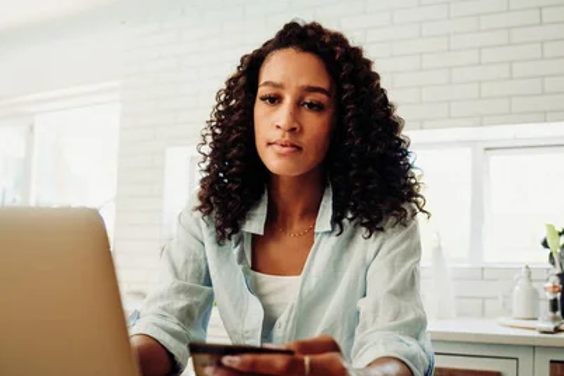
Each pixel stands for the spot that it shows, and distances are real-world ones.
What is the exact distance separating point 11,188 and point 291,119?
139 inches

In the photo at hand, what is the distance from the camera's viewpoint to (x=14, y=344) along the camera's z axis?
0.46 metres

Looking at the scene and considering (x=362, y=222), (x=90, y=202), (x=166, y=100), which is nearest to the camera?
(x=362, y=222)

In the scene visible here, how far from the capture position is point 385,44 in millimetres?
2748

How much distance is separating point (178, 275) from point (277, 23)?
206 centimetres

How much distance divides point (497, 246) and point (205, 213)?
178 cm

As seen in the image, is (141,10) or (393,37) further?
(141,10)

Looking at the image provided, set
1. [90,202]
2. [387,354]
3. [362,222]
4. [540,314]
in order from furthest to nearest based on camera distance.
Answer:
[90,202] > [540,314] > [362,222] > [387,354]

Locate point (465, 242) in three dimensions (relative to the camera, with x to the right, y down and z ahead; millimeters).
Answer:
(895, 264, 2689)

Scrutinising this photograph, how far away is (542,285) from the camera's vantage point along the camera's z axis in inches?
92.0

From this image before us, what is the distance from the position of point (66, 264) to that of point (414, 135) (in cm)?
241

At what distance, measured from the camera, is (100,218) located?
429mm

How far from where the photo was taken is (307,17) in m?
2.98

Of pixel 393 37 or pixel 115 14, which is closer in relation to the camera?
pixel 393 37

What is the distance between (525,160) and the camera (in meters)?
2.66

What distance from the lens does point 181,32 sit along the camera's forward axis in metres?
3.31

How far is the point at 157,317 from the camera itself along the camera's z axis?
1.16m

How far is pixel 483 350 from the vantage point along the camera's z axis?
185cm

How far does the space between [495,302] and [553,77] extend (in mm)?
1009

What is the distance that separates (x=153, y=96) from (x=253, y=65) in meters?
1.91

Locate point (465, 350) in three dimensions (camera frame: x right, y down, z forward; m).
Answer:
(0.63, 0.56, 1.88)

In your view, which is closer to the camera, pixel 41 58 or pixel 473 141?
pixel 473 141

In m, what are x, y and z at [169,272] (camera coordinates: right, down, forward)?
(-0.26, 0.20, 1.32)
